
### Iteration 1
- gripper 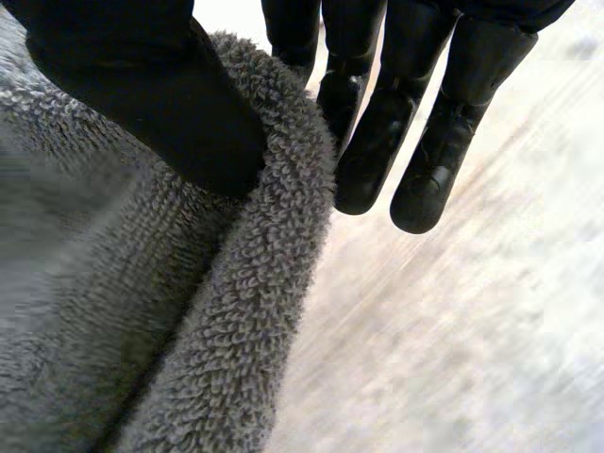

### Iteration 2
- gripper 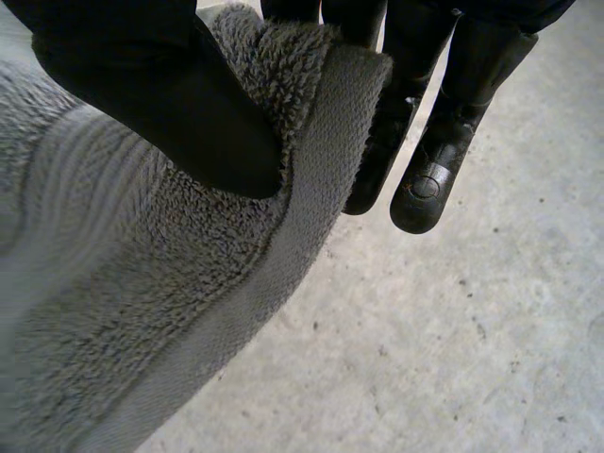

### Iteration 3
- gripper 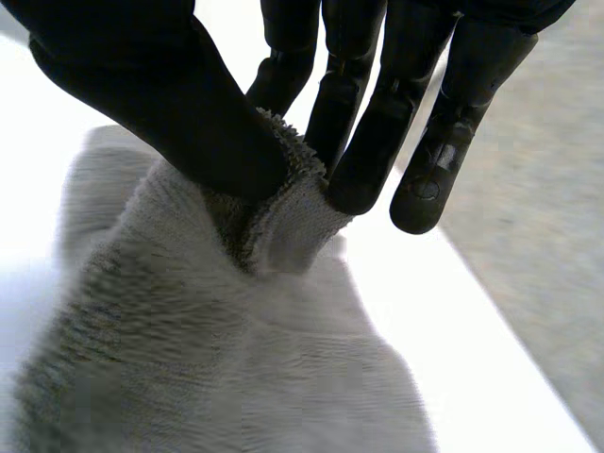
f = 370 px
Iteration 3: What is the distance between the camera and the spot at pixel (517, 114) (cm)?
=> 66.8 centimetres
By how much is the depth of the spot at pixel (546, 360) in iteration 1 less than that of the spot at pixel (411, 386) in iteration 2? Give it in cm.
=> 8.1 centimetres
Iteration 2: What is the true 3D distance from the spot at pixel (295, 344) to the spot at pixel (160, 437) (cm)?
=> 20.7 centimetres
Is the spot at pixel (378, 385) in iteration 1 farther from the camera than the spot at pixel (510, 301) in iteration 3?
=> no
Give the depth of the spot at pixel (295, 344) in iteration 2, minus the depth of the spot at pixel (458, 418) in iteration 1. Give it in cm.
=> 7.5 centimetres
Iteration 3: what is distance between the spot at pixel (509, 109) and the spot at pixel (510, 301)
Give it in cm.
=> 35.0 centimetres
